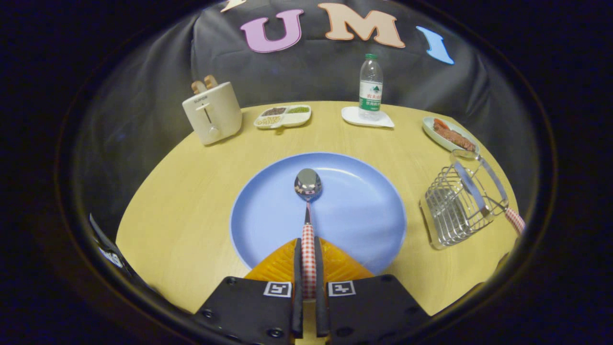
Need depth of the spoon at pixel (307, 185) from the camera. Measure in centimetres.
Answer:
20 centimetres.
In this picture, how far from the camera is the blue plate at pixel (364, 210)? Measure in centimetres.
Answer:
18 centimetres.
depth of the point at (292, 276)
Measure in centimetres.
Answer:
8 centimetres.
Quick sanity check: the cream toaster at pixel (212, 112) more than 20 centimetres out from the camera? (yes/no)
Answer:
Yes.
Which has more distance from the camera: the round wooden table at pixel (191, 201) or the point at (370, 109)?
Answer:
The point at (370, 109).
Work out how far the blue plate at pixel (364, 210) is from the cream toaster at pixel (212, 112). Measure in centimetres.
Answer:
40 centimetres.
